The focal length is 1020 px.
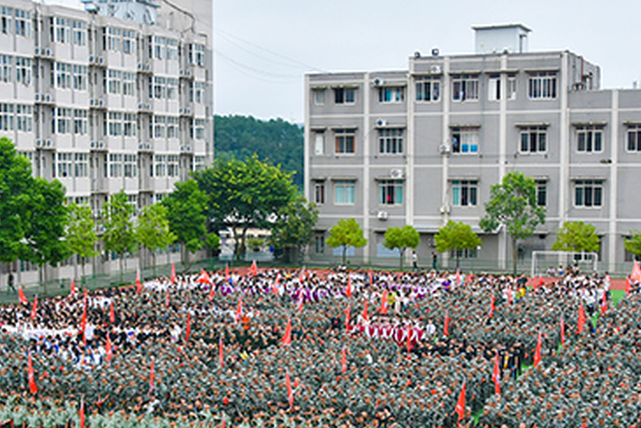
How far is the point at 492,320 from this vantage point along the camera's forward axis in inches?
1153

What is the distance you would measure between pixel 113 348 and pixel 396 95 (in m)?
34.3

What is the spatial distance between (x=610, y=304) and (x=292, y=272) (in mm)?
14162

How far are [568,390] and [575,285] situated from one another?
55.1ft

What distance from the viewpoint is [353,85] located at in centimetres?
5864

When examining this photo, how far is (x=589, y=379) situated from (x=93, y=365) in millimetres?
11182

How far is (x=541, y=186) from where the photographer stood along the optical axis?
5485 centimetres

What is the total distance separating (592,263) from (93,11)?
1236 inches

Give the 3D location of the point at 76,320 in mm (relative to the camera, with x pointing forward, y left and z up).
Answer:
(30113, 7324, -3181)

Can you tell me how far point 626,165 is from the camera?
53177 millimetres

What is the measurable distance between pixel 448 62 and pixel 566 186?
9.26 meters

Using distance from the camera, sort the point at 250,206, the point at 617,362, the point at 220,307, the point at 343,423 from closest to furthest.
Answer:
the point at 343,423 → the point at 617,362 → the point at 220,307 → the point at 250,206

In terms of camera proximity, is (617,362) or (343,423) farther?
(617,362)

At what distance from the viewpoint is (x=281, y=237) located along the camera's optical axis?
56.7m

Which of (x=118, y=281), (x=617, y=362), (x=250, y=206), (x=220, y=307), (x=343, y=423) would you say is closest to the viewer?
(x=343, y=423)

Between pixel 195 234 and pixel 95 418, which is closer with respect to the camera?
pixel 95 418

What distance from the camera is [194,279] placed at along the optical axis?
135 ft

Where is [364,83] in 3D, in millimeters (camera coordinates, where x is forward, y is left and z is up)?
(58423, -2466, 7402)

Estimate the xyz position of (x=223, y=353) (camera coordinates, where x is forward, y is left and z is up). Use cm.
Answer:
(2566, 246, -355)

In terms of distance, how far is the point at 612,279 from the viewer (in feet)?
167

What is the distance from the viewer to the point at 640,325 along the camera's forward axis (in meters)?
27.9

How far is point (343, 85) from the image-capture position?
193 feet

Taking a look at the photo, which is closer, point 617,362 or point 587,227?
point 617,362
